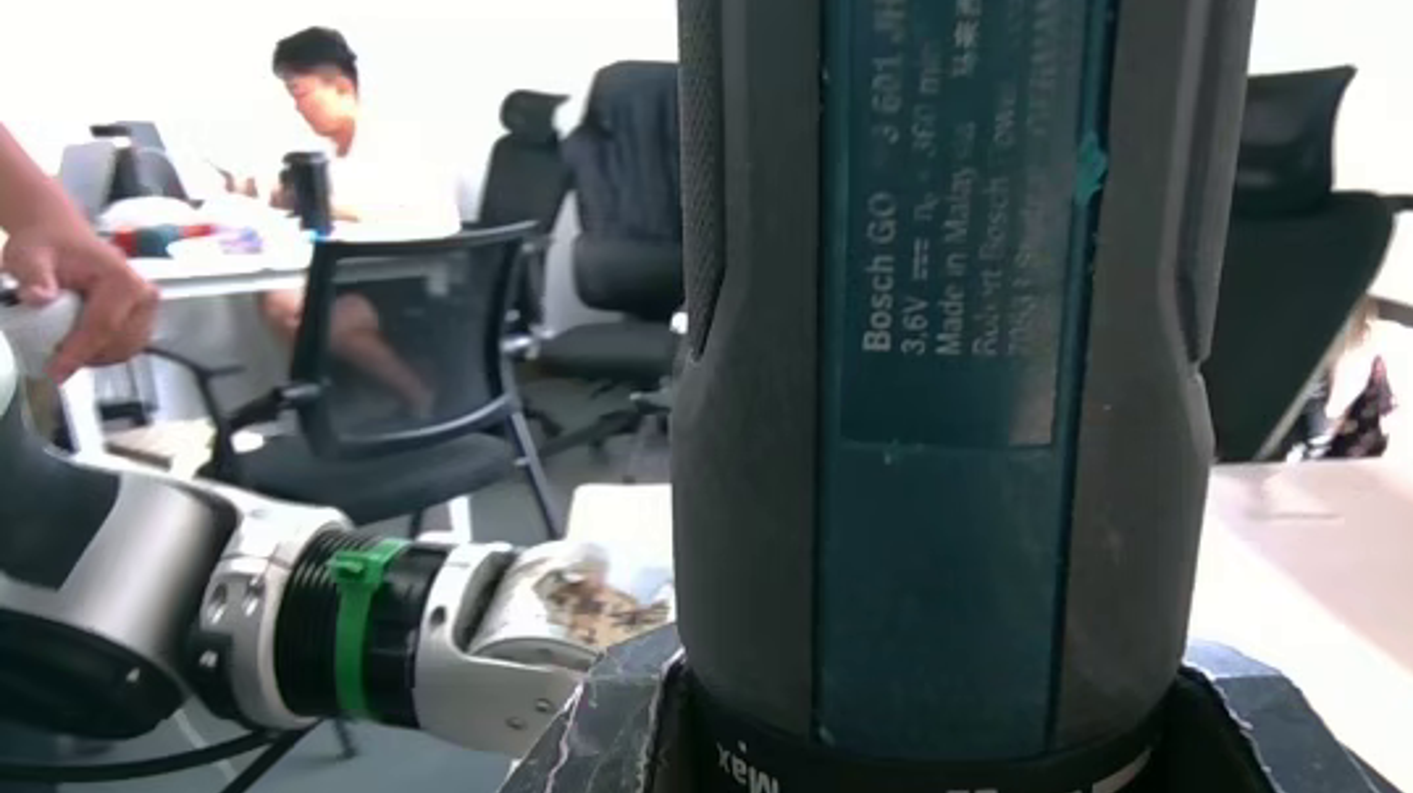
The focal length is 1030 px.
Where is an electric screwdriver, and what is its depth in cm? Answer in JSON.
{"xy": [954, 227], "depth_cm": 5.8}
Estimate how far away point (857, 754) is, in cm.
6.8
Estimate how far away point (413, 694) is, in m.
0.30
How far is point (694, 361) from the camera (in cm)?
6.7
